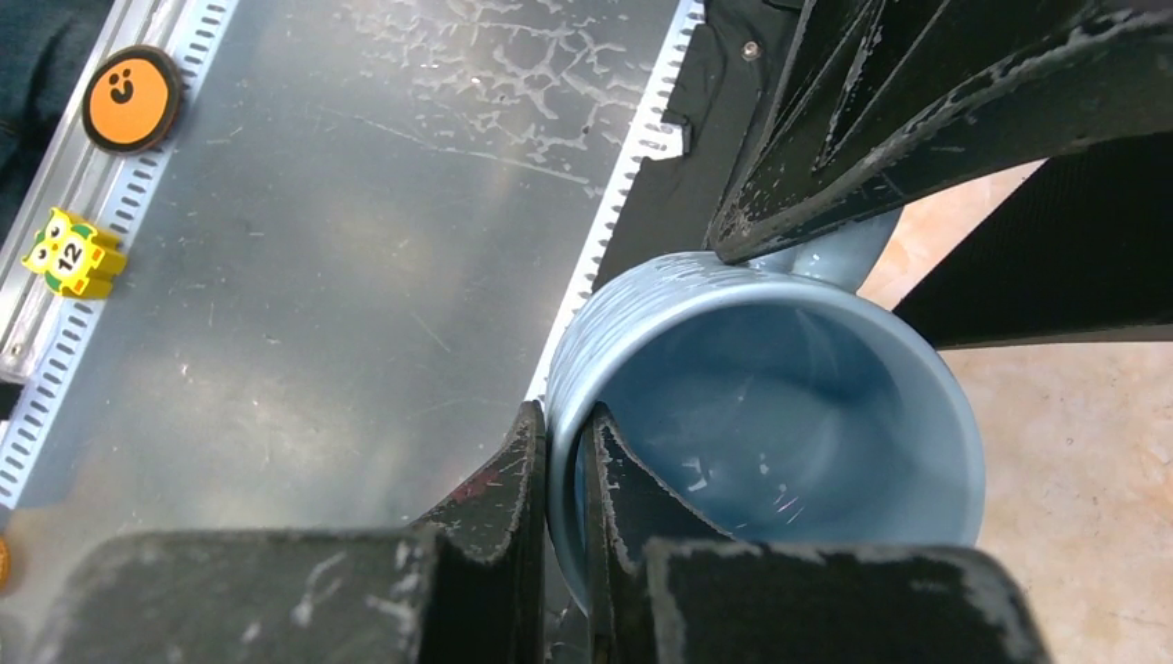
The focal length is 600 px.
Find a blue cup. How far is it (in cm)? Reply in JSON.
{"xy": [787, 404], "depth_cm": 16.9}
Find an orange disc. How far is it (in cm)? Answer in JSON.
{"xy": [132, 97], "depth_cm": 46.4}
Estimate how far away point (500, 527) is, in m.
0.078
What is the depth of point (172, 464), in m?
0.413
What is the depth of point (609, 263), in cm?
35.3
